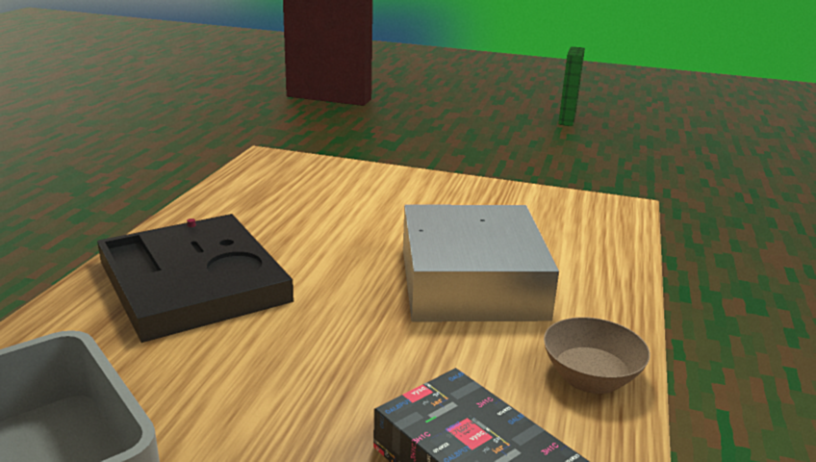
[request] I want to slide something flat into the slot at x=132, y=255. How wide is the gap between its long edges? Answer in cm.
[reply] 3.4 centimeters
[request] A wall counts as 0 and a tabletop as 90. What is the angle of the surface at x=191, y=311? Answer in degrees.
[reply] 0 deg
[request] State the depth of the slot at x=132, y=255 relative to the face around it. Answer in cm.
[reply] 0.9 centimeters
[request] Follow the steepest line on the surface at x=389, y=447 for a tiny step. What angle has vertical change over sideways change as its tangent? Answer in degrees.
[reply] 90 deg
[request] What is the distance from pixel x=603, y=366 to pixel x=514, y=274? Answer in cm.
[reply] 11.1 centimeters
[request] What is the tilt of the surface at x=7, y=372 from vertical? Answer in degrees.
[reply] 0 deg
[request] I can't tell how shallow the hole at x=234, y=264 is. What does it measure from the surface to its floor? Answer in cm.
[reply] 0.5 centimeters
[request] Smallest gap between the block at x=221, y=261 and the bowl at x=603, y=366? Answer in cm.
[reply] 23.8 centimeters
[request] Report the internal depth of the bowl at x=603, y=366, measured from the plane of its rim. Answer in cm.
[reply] 2.3 centimeters
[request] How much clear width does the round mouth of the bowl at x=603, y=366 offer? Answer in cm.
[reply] 8.3 centimeters
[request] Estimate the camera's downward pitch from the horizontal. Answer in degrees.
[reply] 26 deg
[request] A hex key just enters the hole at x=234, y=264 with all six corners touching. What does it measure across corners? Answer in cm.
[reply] 5.2 centimeters
